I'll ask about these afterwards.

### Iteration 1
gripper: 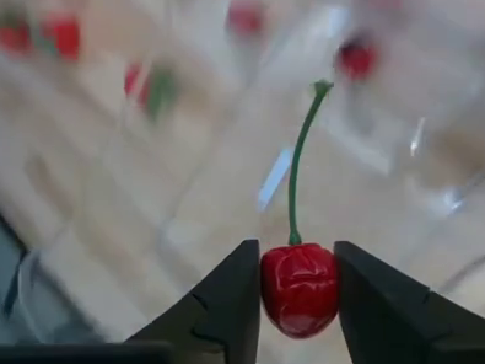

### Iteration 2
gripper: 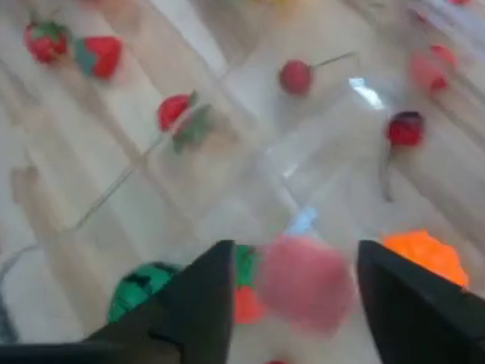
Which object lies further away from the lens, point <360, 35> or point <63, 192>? Point <63, 192>.
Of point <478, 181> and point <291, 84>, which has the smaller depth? Point <478, 181>.
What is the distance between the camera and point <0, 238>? Approximately 376 mm.
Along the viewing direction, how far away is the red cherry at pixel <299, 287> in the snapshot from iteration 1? Approximately 92 mm.
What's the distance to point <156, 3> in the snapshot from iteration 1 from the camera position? Approximately 294 mm.
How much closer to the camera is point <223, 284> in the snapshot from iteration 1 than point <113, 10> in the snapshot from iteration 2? 283 mm.
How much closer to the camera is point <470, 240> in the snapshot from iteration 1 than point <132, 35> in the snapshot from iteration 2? 139 mm.
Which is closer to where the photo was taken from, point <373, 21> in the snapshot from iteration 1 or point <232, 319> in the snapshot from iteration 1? Point <232, 319> in the snapshot from iteration 1.
